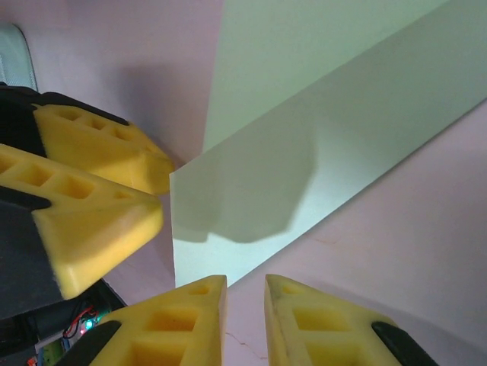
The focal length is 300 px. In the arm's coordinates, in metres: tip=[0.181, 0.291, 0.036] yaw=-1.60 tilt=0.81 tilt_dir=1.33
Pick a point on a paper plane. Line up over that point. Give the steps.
Paper plane: at (304, 176)
Going straight down, the gripper lands at: (297, 257)
Gap right in the picture: about 0.003 m
Gap up in the picture: about 0.033 m
Picture right, in the arm's axes = (cos(yaw), sin(yaw)) = (cos(-1.60), sin(-1.60)) = (-0.029, -1.000)
Picture up, in the arm's axes = (-sin(yaw), cos(yaw)) = (1.000, -0.029)
Move = gap right * picture right + gap up * picture up = 0.003 * (-0.029, -1.000) + 0.033 * (1.000, -0.029) = (0.033, -0.004) m
Target = tip + move = (0.181, 0.291) + (0.033, -0.004) = (0.214, 0.287) m
Length of the move = sqrt(0.033^2 + (-0.004)^2) = 0.033 m
Lined up before the move (within 0.02 m)? 0.033 >= 0.02, so no
